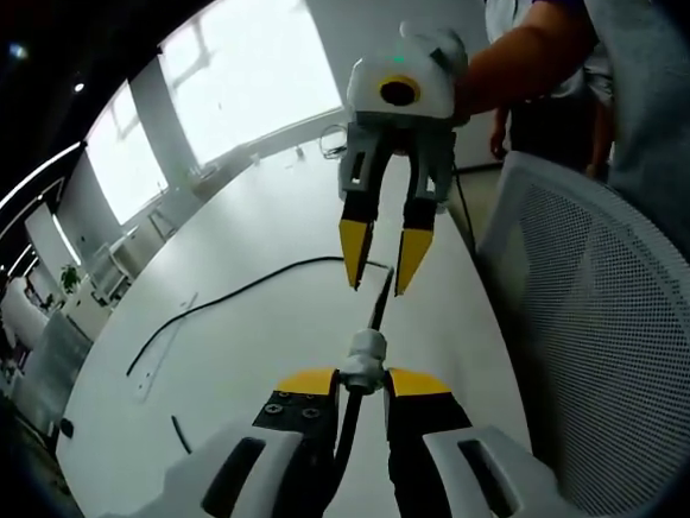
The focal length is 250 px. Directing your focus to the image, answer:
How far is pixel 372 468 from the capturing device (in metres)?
0.170

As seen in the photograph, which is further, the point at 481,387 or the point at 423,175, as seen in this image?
the point at 481,387

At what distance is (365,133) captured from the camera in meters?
0.180

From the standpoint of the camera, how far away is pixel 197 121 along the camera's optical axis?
7.617 feet

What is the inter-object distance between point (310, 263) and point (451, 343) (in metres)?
0.294

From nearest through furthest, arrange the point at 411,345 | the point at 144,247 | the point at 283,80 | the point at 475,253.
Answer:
1. the point at 411,345
2. the point at 475,253
3. the point at 283,80
4. the point at 144,247

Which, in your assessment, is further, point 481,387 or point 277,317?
point 277,317

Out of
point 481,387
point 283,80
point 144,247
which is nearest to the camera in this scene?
point 481,387

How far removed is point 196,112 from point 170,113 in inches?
19.89

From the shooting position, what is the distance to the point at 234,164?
2554 mm

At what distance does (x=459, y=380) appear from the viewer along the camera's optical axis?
0.695 feet

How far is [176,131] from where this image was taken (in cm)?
240.6

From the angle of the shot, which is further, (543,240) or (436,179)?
(543,240)

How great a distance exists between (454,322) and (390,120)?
226 mm

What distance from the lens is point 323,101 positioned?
81.30 inches

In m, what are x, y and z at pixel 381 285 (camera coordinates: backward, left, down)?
(-0.356, -0.053, 0.038)

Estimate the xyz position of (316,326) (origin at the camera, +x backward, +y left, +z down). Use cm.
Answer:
(-33.6, 4.0, 9.2)

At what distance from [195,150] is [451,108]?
3.373m

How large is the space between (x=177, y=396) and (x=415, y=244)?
41.8 centimetres

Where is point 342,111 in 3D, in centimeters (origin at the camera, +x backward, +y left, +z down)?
(-207.0, 4.0, -138.9)

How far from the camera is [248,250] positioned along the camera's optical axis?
23.50 inches

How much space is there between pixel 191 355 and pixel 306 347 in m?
0.235

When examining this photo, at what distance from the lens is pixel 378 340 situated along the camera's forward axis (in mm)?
122
